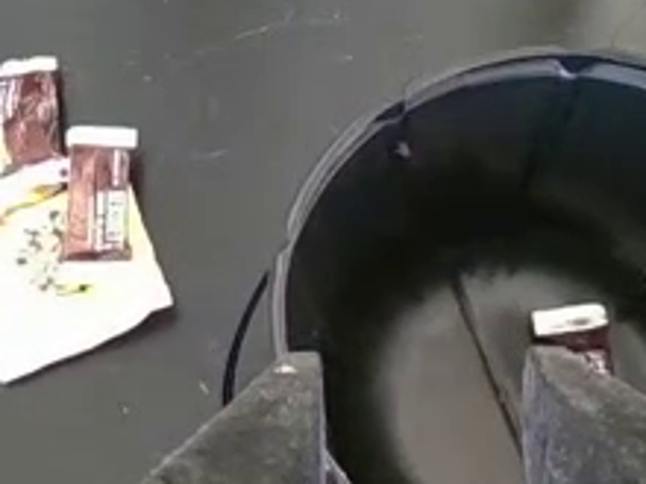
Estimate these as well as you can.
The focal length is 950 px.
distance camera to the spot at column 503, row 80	0.308 m.
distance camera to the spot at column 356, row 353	0.388 m.
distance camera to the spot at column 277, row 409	0.088 m.
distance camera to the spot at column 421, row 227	0.375 m.
